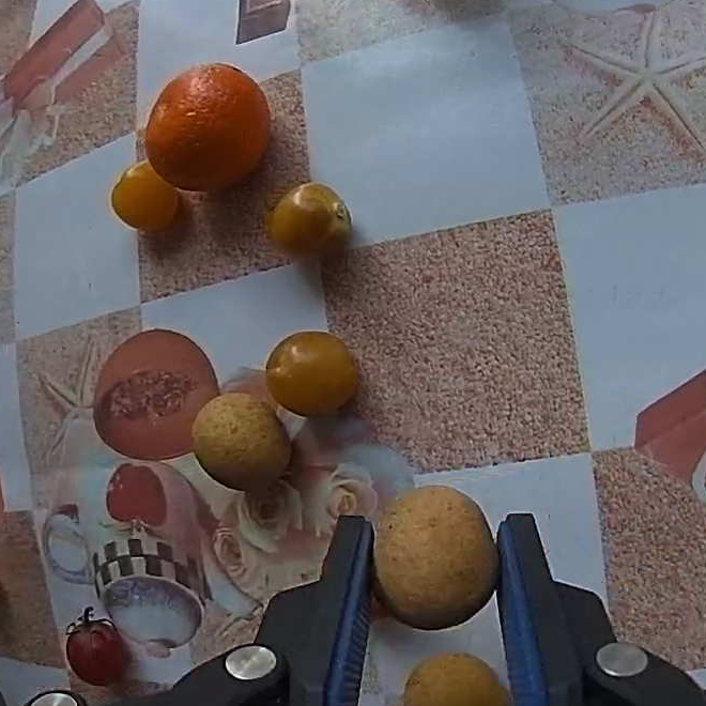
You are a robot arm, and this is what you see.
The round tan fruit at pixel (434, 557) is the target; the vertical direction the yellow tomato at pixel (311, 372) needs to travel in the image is down.
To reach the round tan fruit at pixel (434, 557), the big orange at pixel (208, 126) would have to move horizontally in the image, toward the right.
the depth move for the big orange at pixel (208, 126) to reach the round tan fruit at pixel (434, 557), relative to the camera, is closer
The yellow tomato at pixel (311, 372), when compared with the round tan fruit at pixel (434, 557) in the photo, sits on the left.
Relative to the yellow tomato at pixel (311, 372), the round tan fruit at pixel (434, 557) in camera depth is closer.
